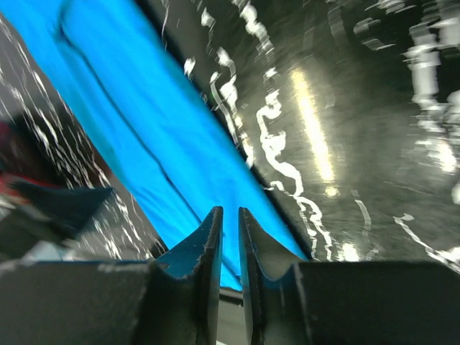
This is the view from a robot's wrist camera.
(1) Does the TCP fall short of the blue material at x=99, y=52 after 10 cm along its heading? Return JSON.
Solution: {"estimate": true}
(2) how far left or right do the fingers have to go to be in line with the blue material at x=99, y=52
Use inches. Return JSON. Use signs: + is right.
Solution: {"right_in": -5.4}
